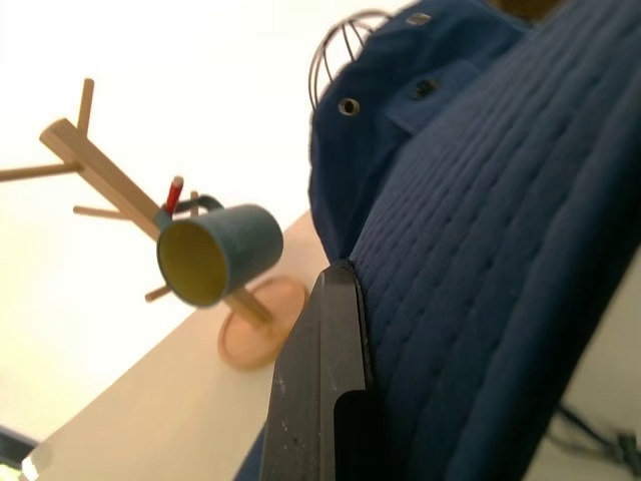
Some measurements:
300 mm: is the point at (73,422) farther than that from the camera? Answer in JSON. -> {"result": true}
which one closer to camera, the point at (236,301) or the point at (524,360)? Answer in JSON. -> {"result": "point at (524,360)"}
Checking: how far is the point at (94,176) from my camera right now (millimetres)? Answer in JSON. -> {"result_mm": 378}
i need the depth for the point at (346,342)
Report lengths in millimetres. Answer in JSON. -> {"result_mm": 70}
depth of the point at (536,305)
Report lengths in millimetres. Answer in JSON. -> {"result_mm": 72}
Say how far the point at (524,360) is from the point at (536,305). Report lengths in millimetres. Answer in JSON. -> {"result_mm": 10}
